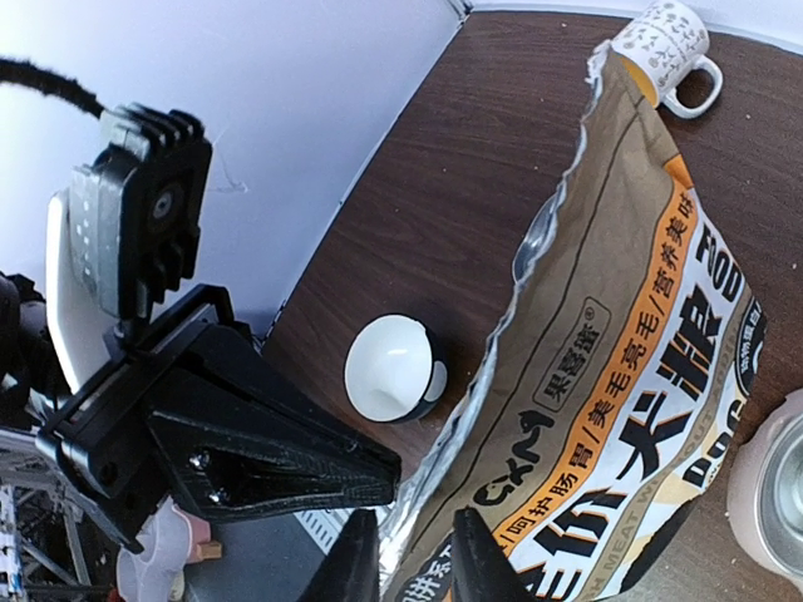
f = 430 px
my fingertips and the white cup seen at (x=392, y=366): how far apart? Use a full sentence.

The gap from the gripper tips to the white cup seen at (x=392, y=366) is around 14.9 inches.

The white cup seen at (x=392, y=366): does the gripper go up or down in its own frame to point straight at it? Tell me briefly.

It's down.

